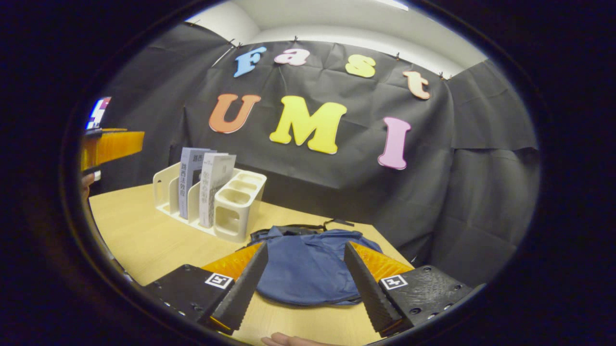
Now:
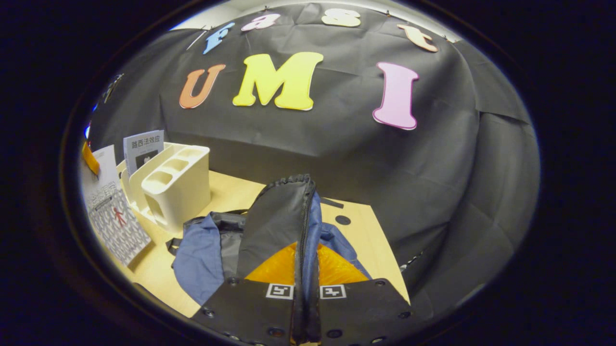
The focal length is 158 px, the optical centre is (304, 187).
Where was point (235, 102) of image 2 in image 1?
[271, 137]
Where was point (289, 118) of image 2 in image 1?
[318, 158]
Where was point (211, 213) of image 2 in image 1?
[274, 226]
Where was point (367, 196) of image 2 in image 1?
[369, 217]
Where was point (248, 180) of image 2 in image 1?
[277, 205]
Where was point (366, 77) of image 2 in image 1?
[374, 130]
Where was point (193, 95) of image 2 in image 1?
[226, 120]
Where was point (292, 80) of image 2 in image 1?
[323, 127]
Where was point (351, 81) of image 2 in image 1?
[364, 133]
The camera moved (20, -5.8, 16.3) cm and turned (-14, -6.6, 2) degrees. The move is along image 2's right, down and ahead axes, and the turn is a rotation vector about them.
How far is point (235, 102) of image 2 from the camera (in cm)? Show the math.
Same point in image 1: (271, 137)
Lens distortion: too large to triangulate
Depth by eye ≈ 54.2 cm
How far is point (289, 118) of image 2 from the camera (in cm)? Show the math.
Same point in image 1: (318, 158)
Lens distortion: too large to triangulate
Depth by eye ≈ 52.4 cm
